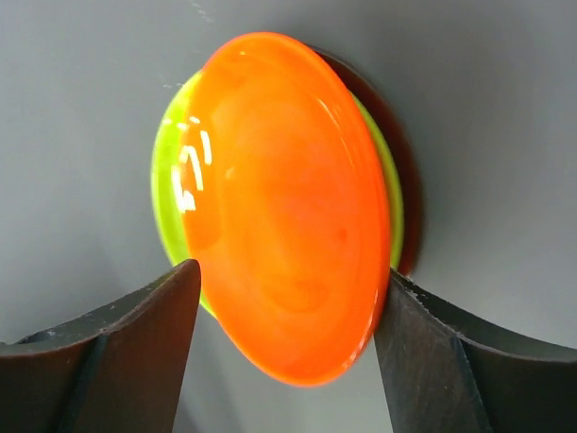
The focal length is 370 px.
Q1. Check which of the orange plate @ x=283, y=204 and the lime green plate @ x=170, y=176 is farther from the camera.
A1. the lime green plate

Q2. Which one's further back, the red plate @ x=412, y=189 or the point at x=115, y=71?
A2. the point at x=115, y=71

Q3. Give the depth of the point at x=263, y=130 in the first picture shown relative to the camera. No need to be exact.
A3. ~18 cm

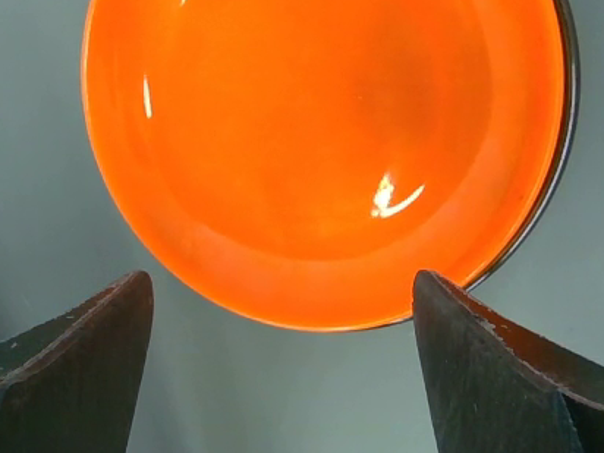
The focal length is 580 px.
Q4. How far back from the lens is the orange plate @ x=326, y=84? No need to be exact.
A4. ~19 cm

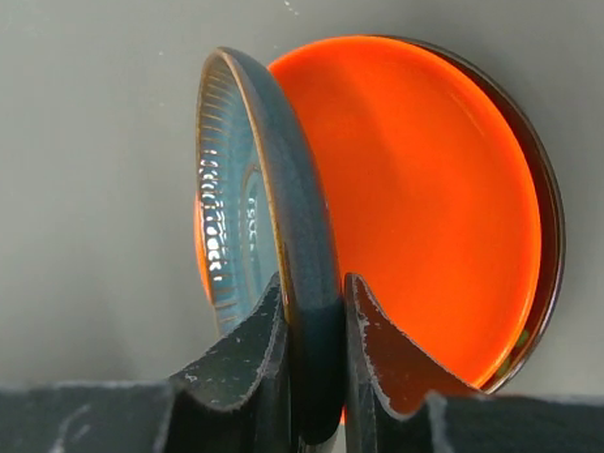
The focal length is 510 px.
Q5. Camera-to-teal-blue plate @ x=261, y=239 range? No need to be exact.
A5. ~21 cm

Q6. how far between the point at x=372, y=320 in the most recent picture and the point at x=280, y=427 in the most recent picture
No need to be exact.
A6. ~3 cm

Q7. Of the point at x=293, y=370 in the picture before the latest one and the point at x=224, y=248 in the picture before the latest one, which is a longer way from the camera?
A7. the point at x=293, y=370 in the picture before the latest one

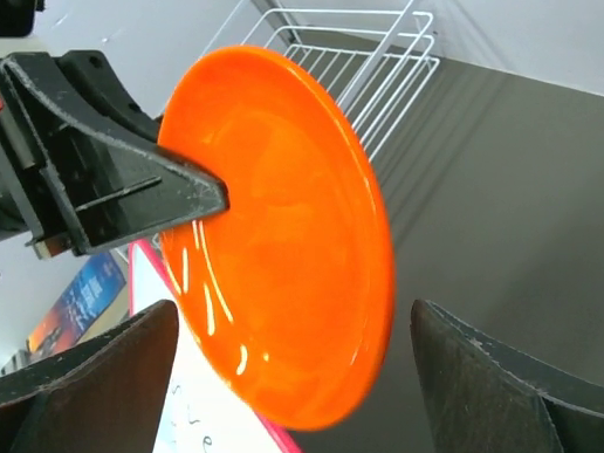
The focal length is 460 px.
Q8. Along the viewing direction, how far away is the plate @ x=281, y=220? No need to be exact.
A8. ~19 cm

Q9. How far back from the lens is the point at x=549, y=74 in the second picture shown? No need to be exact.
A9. ~15 cm

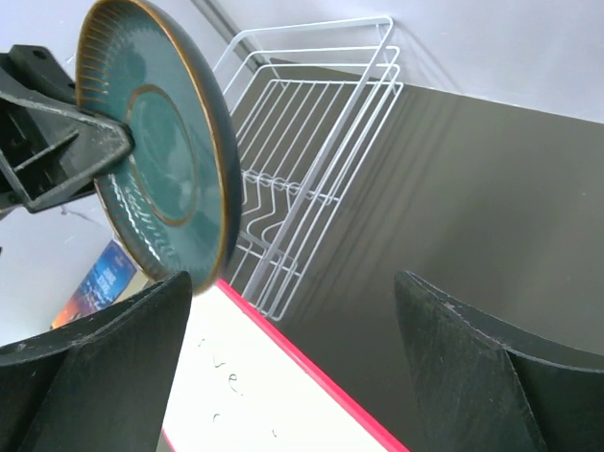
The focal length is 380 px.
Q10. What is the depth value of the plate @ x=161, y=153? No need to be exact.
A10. ~19 cm

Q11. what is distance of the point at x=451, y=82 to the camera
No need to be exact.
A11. ~47 cm

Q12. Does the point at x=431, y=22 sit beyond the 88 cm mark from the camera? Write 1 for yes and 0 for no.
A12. 0

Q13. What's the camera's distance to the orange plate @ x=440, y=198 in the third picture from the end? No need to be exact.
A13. ~20 cm

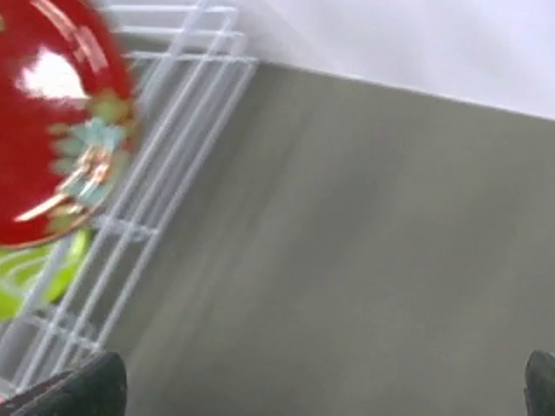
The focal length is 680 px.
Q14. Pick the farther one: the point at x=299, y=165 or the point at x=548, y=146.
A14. the point at x=299, y=165

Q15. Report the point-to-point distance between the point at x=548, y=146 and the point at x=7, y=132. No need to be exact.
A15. ~35 cm

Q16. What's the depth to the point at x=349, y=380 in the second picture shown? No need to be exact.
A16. ~23 cm

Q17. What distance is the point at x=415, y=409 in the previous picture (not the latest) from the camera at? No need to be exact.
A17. ~36 cm

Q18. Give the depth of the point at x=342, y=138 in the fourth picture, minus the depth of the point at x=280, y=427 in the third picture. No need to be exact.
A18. 5 cm

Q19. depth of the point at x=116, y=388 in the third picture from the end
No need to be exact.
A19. ~10 cm

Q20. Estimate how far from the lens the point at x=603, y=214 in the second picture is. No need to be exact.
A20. ~18 cm

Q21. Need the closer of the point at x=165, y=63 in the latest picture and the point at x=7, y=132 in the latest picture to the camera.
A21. the point at x=7, y=132 in the latest picture

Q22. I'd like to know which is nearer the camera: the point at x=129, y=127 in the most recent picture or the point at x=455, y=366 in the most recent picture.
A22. the point at x=129, y=127 in the most recent picture

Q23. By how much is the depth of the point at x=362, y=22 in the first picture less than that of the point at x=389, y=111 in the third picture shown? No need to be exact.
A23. 3 cm

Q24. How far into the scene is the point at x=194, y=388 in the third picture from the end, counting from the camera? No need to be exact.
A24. ~28 cm

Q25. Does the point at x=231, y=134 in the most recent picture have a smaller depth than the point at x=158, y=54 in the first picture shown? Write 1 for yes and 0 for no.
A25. 0

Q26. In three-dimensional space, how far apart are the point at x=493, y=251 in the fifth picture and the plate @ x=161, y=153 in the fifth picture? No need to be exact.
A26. ~34 cm

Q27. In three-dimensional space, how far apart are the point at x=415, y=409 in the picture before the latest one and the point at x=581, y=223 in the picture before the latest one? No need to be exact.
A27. ~24 cm

